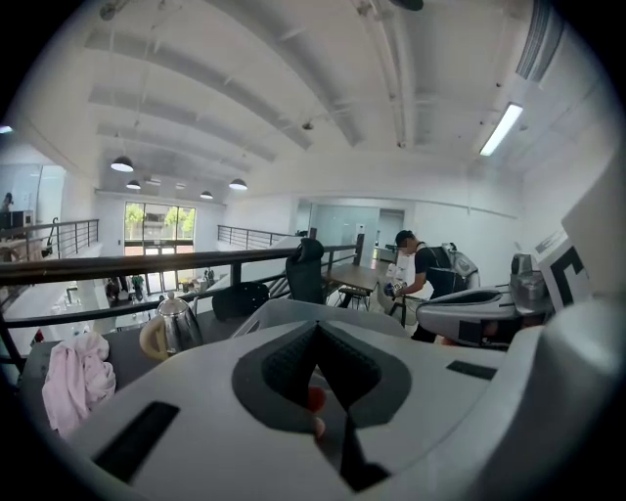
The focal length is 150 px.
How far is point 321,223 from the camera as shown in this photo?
578.1cm

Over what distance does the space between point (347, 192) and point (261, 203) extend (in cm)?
316.8

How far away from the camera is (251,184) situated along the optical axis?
16.907 ft

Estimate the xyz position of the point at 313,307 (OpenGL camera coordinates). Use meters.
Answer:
(-0.002, -0.170, -0.396)

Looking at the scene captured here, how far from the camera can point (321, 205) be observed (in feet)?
18.985

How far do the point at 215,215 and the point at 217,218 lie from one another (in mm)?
159

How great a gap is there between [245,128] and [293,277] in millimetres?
4243

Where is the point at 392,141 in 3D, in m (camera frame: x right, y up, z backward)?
(1.859, 2.518, -2.811)

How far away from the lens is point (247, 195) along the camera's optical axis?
5.269 metres

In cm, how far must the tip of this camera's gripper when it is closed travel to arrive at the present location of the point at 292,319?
32.9

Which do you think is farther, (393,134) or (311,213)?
(311,213)

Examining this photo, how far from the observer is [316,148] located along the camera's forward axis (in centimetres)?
384.5

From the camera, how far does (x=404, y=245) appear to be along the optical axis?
135.1 centimetres

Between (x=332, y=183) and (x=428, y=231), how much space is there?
269.5 centimetres

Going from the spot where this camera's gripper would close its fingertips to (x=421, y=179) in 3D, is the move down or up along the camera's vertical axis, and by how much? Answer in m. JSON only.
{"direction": "up", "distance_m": 1.587}

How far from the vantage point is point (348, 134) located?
2.898 m

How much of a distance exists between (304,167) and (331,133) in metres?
1.316

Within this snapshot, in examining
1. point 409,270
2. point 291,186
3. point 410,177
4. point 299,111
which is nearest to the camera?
point 299,111

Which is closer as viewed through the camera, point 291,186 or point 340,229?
point 291,186

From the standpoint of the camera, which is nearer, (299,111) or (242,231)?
(299,111)

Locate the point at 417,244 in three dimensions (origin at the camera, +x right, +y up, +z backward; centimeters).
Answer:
(104.3, 3.2, -132.0)

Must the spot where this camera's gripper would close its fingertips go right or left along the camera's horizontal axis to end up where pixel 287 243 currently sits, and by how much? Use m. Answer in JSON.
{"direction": "left", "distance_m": 0.638}

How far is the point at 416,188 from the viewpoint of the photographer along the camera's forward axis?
279.4cm

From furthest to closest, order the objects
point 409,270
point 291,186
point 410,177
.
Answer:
point 291,186 → point 409,270 → point 410,177

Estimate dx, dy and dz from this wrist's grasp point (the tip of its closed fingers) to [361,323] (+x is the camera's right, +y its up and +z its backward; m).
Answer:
(0.123, -0.158, -0.263)

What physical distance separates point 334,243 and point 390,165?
3.257m

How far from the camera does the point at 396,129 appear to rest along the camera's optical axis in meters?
2.138
